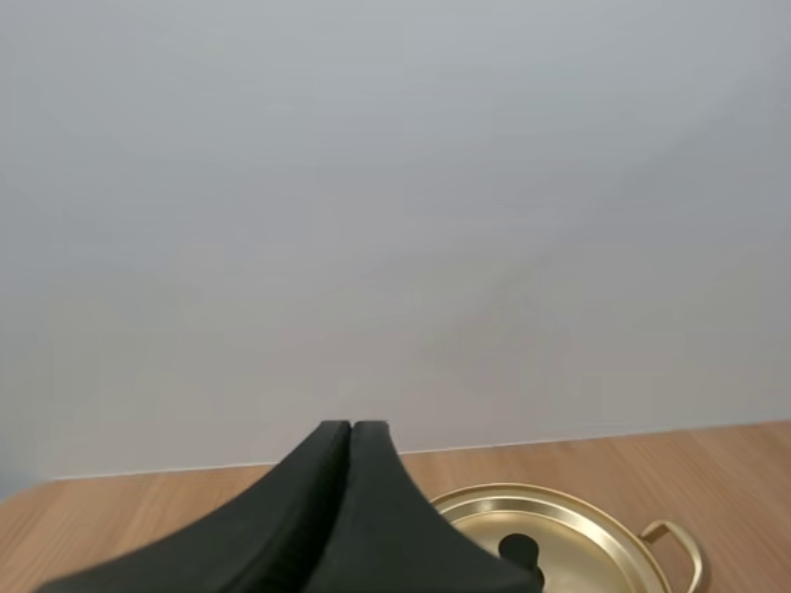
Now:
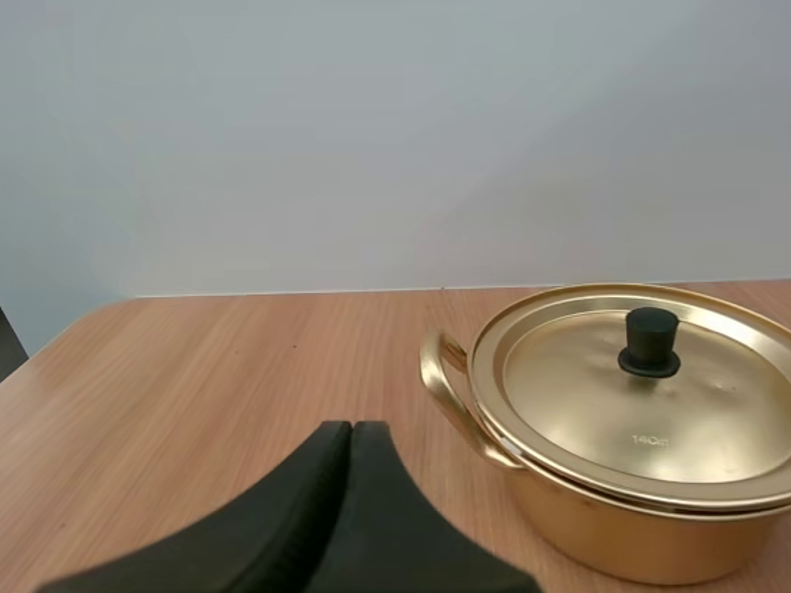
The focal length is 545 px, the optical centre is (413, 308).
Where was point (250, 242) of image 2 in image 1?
[173, 423]
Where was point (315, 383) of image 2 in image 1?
hidden
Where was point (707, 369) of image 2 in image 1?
[567, 584]
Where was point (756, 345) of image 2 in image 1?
[607, 547]
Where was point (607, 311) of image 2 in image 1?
[491, 512]
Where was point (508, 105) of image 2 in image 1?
[407, 306]
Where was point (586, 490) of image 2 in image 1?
out of view
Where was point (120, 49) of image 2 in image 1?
[51, 264]
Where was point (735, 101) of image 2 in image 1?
[592, 300]
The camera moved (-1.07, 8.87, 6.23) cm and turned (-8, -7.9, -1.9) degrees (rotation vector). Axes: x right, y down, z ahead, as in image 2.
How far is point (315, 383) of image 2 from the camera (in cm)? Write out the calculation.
Same point in image 1: hidden, so can't triangulate
Estimated depth: about 38.6 cm
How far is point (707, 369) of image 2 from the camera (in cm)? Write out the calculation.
Same point in image 1: (567, 584)
Lens distortion: small
Without the rotation = (567, 584) rotated by (8, 7.9, 1.9) degrees = (632, 510)
Parallax in y = 510 - 369 = 141 px
Pixels from centre = 510 - 308 = 202 px
Depth = (focal length * move down - pixels from centre * move ahead) / parallax = (545 * 8.87 - 202 * 6.23) / 141 = (4834.15 - 1258.46) / 141 = 3575.69 / 141 = 25.4 cm
